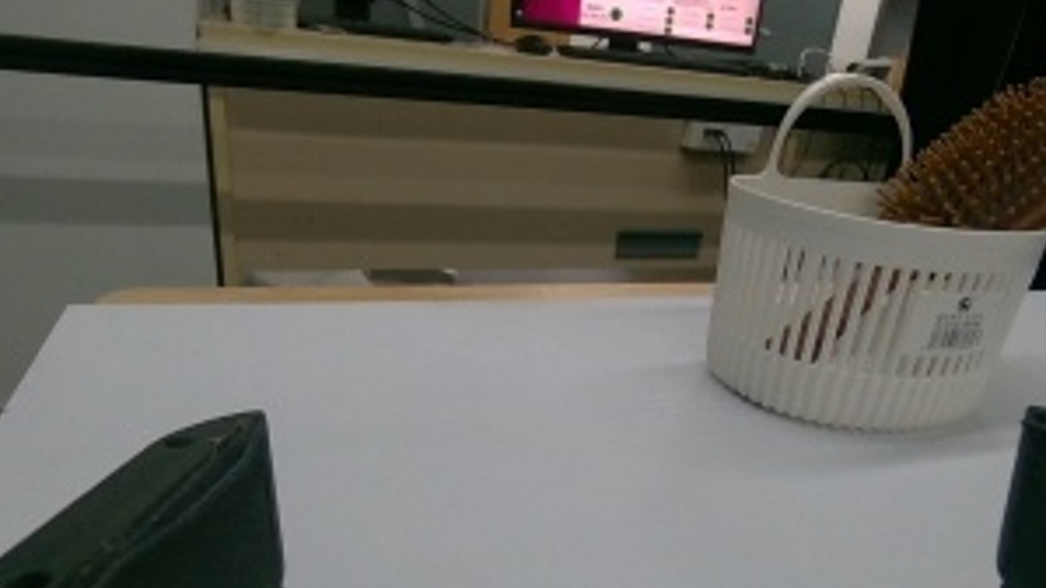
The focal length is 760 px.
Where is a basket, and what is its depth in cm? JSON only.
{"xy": [862, 306], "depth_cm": 33.9}
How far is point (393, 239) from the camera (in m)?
1.50
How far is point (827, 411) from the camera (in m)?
0.36
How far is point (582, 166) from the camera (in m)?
1.56
